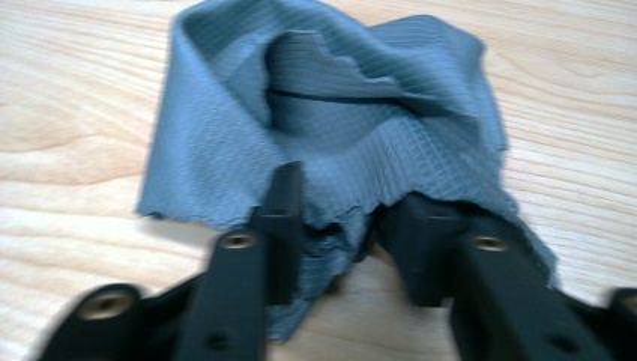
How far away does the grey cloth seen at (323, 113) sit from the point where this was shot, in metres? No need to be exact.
It's 0.11 metres away.
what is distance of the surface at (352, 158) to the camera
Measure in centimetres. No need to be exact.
Close to 10 centimetres.
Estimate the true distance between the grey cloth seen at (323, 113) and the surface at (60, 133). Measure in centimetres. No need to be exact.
I get 12 centimetres.
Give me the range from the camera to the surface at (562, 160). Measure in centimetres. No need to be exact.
Close to 12 centimetres.
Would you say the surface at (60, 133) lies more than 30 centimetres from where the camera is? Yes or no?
No.
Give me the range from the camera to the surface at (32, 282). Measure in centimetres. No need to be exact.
11 centimetres or so.
